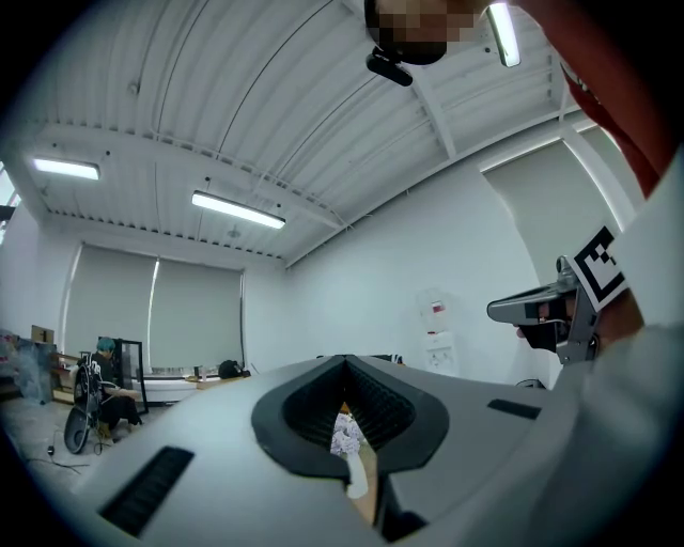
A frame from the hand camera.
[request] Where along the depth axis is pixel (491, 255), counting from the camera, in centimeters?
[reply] Approximately 131.6 centimeters.
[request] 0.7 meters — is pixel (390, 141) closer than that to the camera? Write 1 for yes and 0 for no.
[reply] 0
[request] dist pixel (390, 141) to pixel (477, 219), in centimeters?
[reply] About 133.6 centimeters.
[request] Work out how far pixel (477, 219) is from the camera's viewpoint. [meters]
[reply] 1.418 meters from the camera.
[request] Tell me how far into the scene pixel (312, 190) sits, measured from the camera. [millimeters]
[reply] It's about 2106 millimeters away.
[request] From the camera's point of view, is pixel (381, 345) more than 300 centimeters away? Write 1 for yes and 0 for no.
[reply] 0
